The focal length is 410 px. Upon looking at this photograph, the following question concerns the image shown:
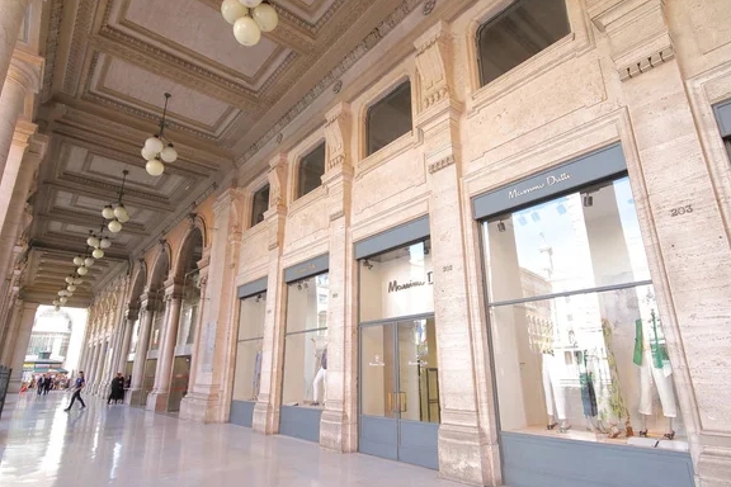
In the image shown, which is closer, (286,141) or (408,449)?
(408,449)

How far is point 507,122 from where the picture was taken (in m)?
5.37

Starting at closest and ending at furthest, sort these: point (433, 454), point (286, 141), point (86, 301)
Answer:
point (433, 454) < point (286, 141) < point (86, 301)

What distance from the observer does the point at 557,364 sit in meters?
4.86

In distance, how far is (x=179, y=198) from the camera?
15.3 meters

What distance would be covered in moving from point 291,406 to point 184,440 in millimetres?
1975

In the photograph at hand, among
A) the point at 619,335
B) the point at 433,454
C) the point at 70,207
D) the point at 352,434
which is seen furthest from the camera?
the point at 70,207

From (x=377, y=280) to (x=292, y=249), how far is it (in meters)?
2.53

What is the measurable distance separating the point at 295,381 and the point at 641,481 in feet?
20.7

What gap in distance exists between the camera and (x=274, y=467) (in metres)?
5.41

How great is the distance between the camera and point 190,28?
7846 mm

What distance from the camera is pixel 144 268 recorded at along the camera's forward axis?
19102 mm

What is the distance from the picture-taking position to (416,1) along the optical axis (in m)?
6.85

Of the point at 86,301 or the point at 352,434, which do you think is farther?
the point at 86,301

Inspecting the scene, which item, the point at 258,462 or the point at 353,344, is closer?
the point at 258,462

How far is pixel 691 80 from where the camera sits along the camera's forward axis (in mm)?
3857

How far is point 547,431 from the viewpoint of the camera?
458cm

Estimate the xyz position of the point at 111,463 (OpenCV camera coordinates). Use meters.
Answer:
(-3.42, 2.96, 5.51)

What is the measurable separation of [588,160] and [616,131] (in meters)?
0.38

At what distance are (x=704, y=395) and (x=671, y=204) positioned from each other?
159 cm

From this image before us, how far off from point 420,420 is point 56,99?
10.7 metres

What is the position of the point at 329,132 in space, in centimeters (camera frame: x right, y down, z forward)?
(-73, -223, 831)

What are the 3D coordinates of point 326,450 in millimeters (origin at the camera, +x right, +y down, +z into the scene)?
(-620, 3323, 6596)
